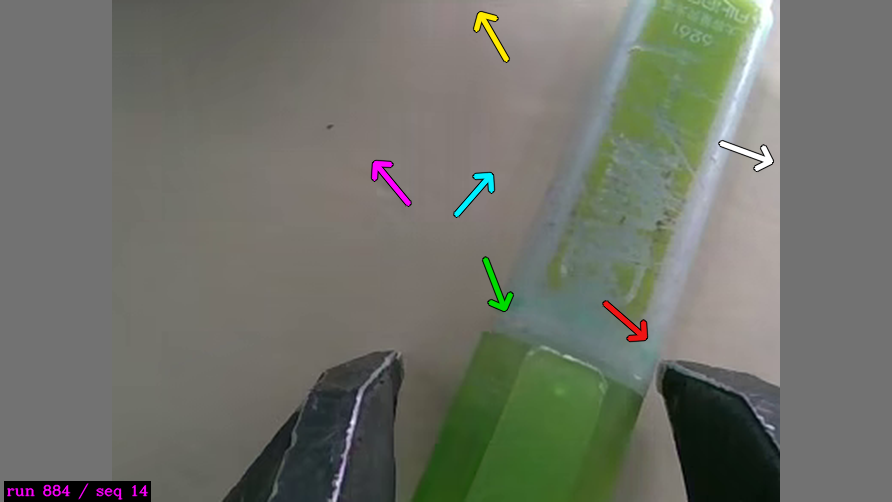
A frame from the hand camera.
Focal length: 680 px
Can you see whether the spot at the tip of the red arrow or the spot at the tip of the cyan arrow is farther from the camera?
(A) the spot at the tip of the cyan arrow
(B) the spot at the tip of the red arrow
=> (A) the spot at the tip of the cyan arrow
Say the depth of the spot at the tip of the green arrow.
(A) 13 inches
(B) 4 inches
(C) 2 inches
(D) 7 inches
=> (B) 4 inches
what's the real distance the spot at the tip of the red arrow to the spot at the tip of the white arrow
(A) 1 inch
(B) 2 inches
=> (B) 2 inches
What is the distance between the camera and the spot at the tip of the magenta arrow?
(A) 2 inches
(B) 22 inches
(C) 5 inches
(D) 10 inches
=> (C) 5 inches
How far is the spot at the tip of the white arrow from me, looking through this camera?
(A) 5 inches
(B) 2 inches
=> (A) 5 inches
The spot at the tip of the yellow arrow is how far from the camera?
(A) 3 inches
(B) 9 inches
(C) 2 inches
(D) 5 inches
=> (D) 5 inches
